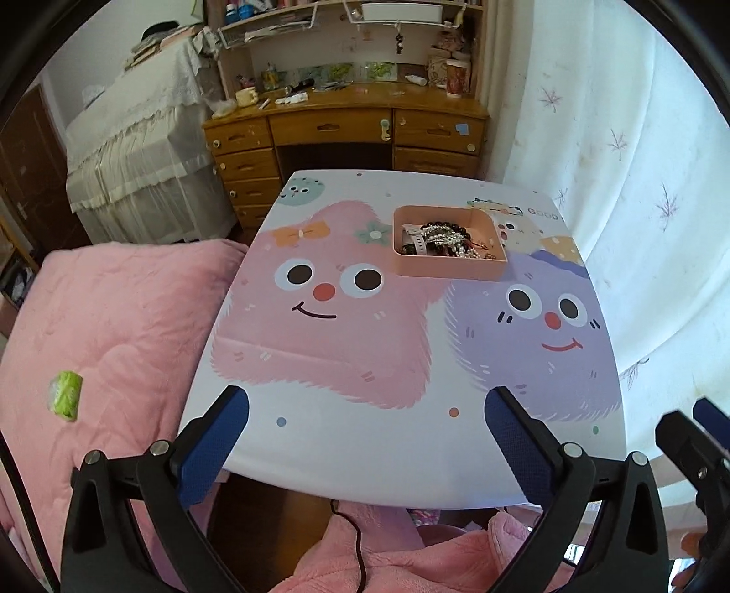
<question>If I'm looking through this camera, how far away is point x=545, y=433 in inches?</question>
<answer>approximately 2.8in</answer>
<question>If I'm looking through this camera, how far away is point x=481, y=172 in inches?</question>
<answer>approximately 37.3in</answer>
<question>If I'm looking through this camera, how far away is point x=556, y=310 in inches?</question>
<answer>approximately 15.2in</answer>
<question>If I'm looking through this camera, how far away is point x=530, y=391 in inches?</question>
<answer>approximately 12.6in</answer>
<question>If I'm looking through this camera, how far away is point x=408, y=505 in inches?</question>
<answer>approximately 10.3in</answer>
